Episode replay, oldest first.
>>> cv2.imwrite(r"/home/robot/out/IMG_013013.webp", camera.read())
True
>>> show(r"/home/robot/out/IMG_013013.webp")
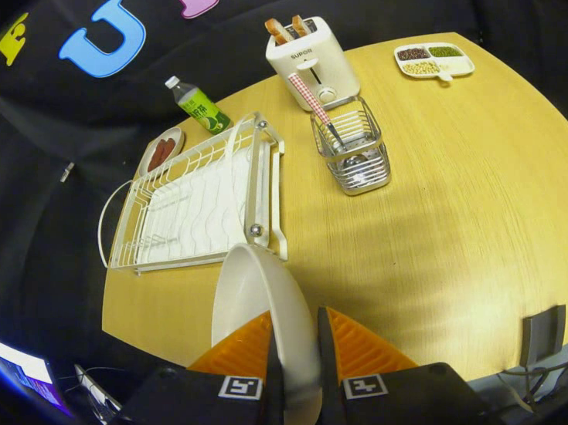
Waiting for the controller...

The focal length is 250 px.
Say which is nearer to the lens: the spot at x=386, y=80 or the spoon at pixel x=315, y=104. the spoon at pixel x=315, y=104
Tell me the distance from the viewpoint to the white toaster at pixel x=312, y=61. approx. 32.4 centimeters
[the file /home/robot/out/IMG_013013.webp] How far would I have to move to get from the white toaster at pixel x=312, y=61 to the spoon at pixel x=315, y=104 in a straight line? approx. 11.5 centimeters
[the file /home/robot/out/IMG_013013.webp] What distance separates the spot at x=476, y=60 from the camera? approx. 30.7 centimeters
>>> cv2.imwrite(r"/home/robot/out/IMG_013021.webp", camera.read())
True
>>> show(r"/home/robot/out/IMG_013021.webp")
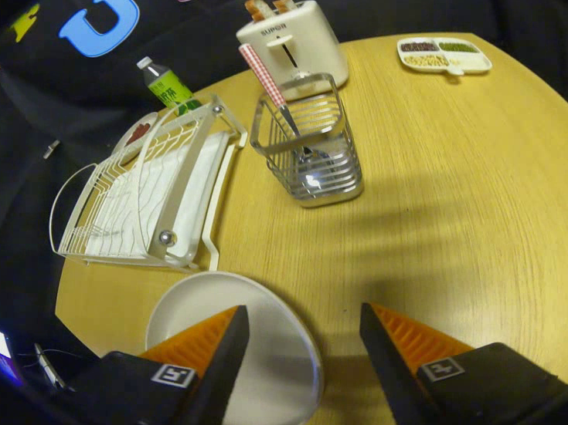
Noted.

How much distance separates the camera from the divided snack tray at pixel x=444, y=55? approx. 25.8 centimeters
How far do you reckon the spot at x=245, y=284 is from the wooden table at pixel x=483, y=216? approx. 21.2 centimeters
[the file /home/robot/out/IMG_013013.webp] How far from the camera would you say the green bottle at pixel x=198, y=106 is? approx. 49.0 centimeters
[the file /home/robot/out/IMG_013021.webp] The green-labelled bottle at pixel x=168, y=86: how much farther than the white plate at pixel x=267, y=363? approx. 22.3 centimeters
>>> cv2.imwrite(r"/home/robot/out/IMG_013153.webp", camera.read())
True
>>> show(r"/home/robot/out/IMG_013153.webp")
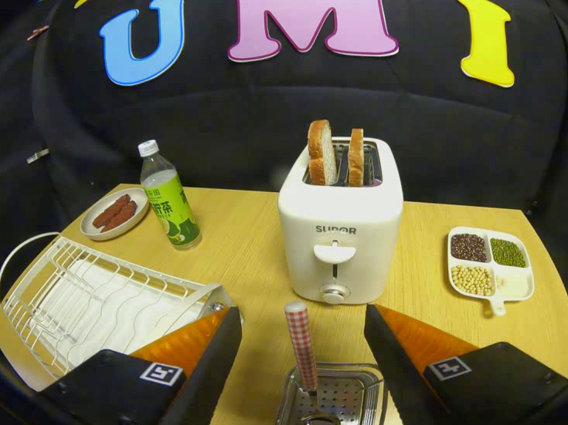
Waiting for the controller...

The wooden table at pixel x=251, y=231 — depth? approx. 45.4 centimeters
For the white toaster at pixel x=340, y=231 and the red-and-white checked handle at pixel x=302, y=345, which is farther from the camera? the white toaster
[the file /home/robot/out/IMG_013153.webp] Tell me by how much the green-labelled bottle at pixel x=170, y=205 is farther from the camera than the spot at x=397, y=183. approx. 13.3 centimeters
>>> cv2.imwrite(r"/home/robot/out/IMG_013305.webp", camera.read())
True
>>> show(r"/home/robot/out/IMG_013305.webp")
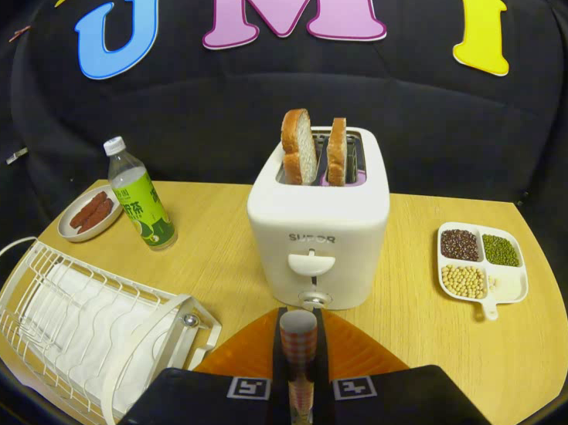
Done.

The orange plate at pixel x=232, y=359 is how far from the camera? approx. 8.7 centimeters
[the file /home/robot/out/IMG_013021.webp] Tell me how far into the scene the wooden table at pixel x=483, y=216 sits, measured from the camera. approx. 15.9 centimeters
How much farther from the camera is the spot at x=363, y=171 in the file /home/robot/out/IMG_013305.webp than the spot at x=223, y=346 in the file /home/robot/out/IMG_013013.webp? 13.6 centimeters
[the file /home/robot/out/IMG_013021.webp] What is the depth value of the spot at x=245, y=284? approx. 20.9 centimeters
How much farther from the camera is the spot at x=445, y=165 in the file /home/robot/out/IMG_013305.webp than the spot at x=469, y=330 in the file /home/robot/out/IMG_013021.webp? 37.1 centimeters
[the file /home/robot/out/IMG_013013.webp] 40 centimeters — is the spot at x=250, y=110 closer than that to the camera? nope
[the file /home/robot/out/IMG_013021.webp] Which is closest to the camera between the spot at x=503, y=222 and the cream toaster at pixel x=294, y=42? the spot at x=503, y=222
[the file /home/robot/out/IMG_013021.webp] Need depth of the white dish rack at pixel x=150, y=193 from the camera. approx. 40.7 centimeters
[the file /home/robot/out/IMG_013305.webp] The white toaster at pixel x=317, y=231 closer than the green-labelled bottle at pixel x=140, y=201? yep
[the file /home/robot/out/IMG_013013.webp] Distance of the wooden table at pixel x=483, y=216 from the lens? approx. 22.3 centimeters
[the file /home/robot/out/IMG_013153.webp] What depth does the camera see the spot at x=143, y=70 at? approx. 46.5 centimeters
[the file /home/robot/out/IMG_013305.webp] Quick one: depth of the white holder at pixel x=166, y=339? approx. 18.2 centimeters
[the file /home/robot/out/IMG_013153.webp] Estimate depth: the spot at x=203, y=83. approx. 48.4 centimeters
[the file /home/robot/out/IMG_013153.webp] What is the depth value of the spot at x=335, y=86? approx. 44.4 centimeters
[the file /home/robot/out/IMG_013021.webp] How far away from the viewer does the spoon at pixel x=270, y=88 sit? approx. 21.3 centimeters
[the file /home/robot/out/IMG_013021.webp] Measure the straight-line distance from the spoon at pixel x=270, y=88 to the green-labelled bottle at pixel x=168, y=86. approx. 32.4 centimeters
